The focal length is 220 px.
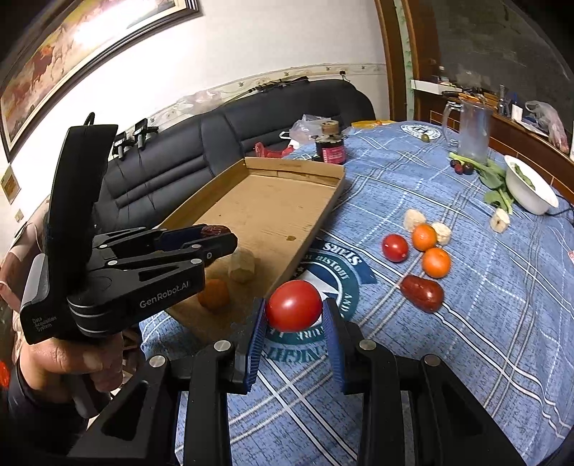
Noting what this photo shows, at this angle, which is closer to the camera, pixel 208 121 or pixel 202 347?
pixel 202 347

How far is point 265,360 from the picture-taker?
17.7 cm

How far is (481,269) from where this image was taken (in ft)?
0.628

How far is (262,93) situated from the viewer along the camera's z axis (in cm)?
104.9

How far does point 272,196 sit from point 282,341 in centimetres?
23.5

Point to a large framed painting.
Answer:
(71, 53)

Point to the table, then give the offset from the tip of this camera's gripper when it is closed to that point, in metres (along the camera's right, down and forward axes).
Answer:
(448,340), offset (0.142, 0.049, 0.024)

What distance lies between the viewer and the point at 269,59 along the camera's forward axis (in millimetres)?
1003

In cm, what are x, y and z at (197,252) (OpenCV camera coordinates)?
(-6.4, 0.4, 13.9)

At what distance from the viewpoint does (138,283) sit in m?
0.088

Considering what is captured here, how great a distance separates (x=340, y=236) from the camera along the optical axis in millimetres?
272

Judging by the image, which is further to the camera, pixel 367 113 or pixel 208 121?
pixel 367 113

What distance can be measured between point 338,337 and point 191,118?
1340 mm

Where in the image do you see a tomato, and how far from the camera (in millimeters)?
[294, 305], 111 millimeters

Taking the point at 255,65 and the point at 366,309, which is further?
the point at 255,65

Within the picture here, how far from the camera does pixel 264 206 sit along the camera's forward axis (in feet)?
1.096

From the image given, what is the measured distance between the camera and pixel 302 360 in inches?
6.78

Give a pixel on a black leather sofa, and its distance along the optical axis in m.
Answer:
(186,161), 1.009 m

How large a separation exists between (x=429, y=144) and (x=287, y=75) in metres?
1.130

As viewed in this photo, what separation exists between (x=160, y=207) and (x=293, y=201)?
1.009 metres

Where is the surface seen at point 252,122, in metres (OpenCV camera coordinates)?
(-0.216, -0.666, 1.031)
